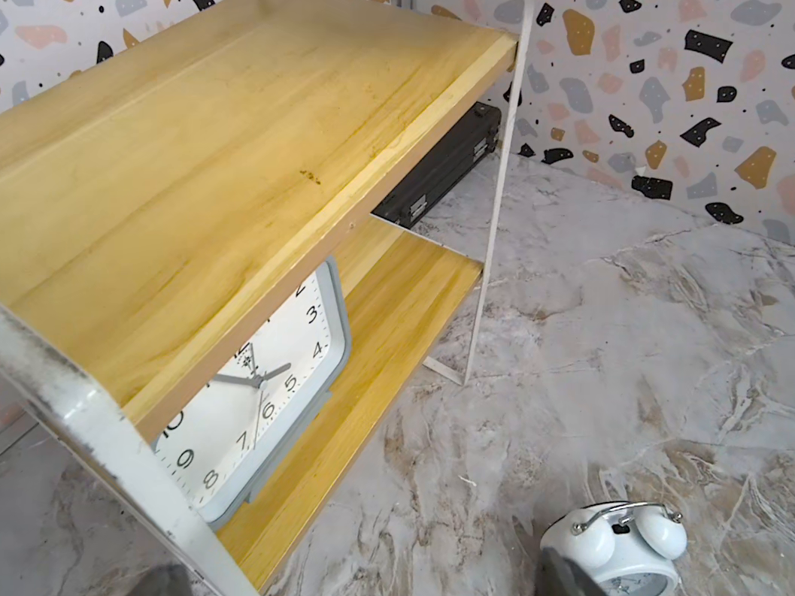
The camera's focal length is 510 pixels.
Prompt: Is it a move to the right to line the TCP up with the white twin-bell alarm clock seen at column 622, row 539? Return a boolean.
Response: true

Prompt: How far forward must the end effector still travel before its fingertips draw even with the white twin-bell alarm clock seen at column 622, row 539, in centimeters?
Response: ~18 cm

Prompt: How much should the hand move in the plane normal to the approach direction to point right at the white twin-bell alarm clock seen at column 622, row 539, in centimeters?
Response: 18 cm to the right / 21 cm down

